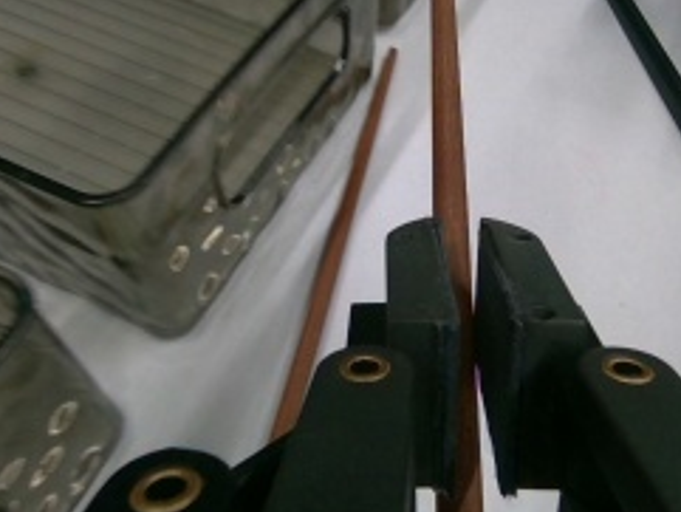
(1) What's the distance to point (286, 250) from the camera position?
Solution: ~224 millimetres
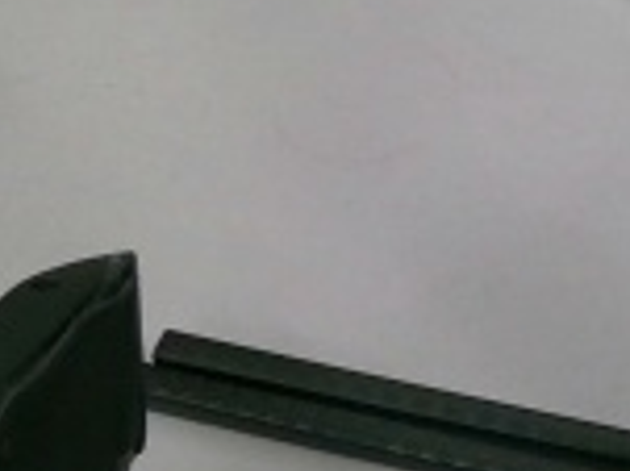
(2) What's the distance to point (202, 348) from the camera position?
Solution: ~154 millimetres
